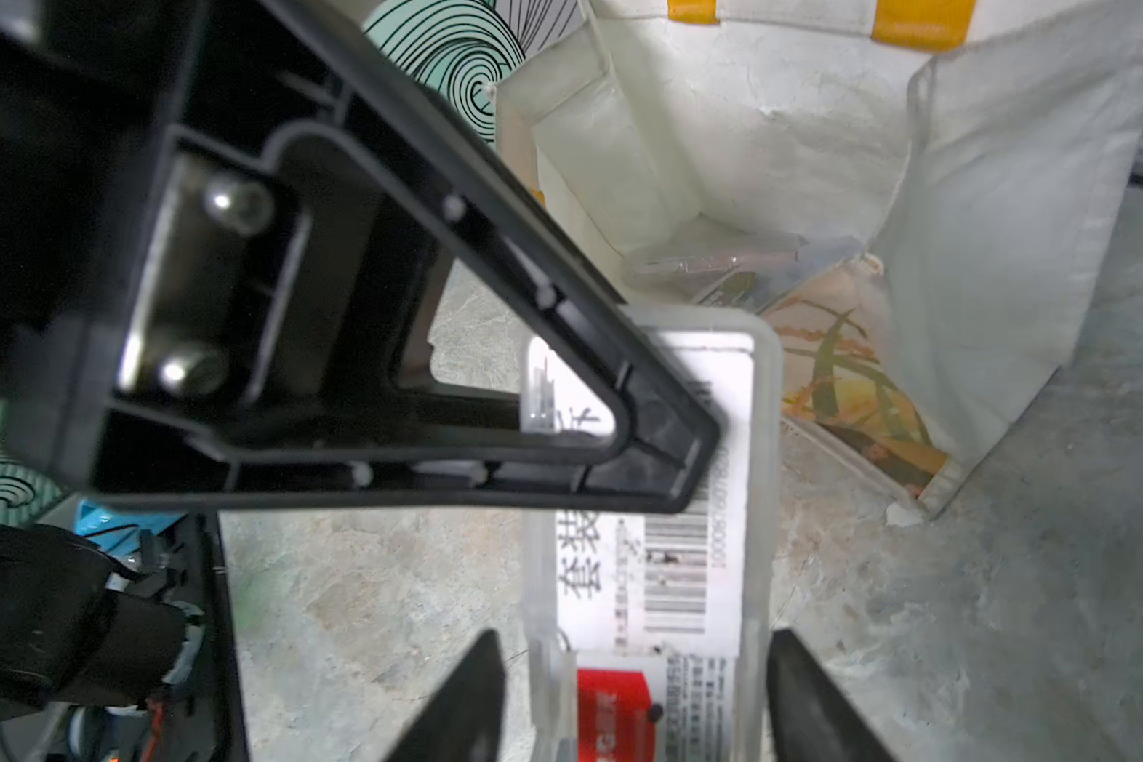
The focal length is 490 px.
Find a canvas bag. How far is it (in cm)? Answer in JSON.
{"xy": [944, 153], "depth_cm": 17.6}
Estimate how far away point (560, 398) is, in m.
0.078
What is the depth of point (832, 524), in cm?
29.9
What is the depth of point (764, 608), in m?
0.084
